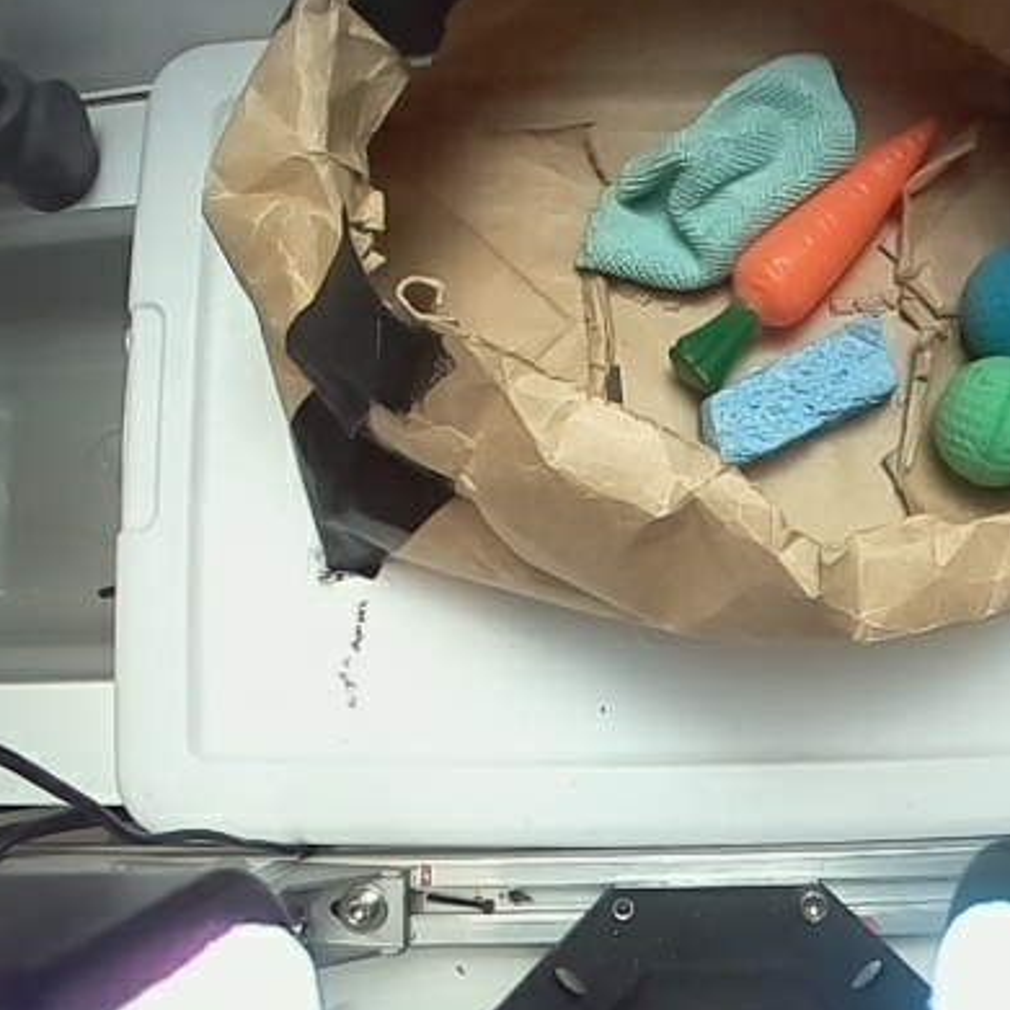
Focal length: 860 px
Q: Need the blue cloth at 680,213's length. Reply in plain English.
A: At full length, the blue cloth at 680,213 measures close to 0.096 m.
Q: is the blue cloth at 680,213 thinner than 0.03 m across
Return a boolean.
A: false
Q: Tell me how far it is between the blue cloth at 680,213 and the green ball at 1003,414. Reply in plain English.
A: The real-world distance between the blue cloth at 680,213 and the green ball at 1003,414 is approximately 0.124 m.
